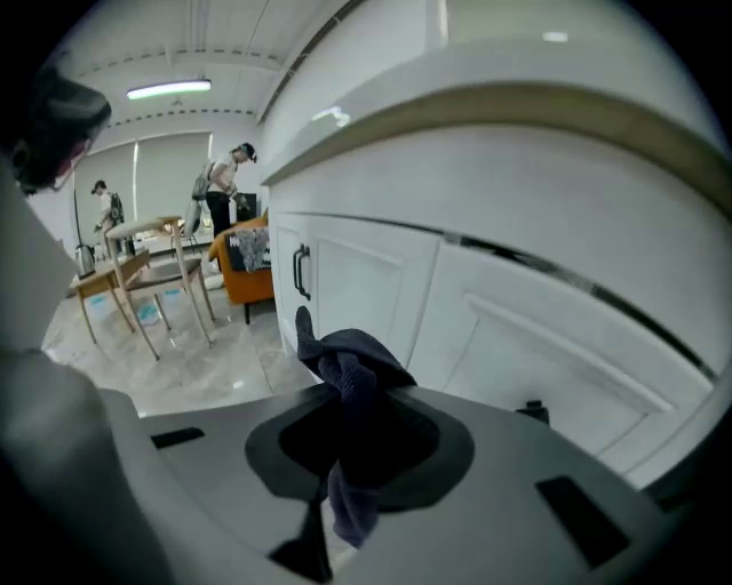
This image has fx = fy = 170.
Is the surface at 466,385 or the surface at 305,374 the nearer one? The nearer to the camera, of the surface at 466,385 and the surface at 305,374, is the surface at 466,385.
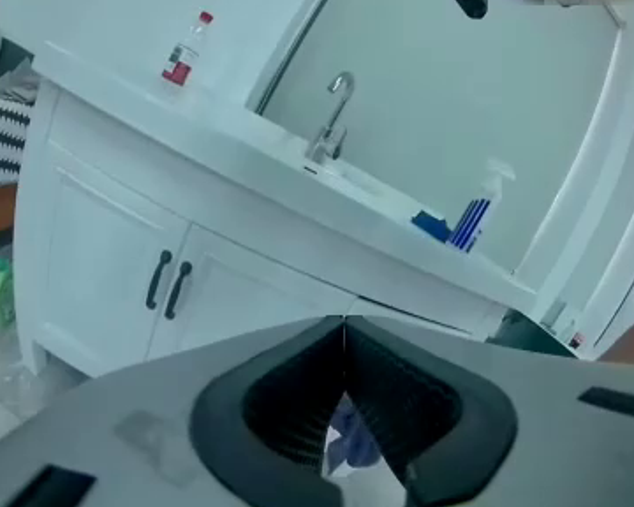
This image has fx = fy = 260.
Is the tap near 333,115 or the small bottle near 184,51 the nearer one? The nearer to the camera, of the tap near 333,115 and the small bottle near 184,51, is the small bottle.
